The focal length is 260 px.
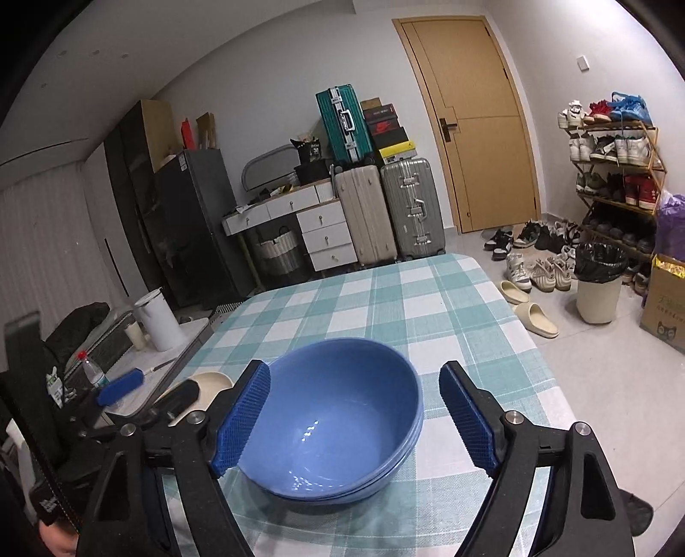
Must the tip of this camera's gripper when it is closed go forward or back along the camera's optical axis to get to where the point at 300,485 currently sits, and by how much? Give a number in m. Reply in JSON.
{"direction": "forward", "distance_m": 0.058}

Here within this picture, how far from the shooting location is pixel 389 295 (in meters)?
0.555

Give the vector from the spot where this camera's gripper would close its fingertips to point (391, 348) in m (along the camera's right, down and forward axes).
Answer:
(0.032, 0.010, 0.105)

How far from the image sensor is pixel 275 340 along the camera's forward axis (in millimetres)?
512

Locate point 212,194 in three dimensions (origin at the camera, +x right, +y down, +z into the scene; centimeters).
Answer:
(-120.0, -86.6, 186.5)

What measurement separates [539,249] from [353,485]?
1918 millimetres

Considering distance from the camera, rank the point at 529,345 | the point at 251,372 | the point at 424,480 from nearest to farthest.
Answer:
1. the point at 251,372
2. the point at 424,480
3. the point at 529,345

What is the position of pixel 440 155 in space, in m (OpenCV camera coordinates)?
(0.713, -1.181, 1.878)

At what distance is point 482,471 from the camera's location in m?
0.184

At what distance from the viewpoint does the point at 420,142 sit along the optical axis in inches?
72.71

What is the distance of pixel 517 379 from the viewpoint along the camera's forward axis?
0.263 m

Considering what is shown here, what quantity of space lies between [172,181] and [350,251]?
1.644 m

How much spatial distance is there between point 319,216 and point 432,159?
1.067 meters

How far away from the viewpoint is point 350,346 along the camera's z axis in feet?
0.864

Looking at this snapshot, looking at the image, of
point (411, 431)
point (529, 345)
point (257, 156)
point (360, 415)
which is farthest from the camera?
point (257, 156)

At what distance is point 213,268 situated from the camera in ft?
6.599

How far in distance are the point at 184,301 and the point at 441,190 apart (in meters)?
2.684

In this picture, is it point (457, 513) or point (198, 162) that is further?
point (198, 162)

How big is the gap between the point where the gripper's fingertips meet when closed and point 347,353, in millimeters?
139

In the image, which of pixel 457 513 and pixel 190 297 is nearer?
pixel 457 513

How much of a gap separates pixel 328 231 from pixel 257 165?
96.0cm

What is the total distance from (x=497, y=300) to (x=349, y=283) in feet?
1.224

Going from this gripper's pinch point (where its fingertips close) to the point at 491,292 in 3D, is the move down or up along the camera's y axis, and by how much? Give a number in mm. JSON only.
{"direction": "up", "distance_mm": 46}

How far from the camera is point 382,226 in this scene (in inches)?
69.31

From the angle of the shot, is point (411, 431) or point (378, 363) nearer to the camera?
point (411, 431)

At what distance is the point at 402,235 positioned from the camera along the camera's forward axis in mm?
1768

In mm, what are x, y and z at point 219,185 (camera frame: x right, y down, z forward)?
(-1203, -992, 1963)
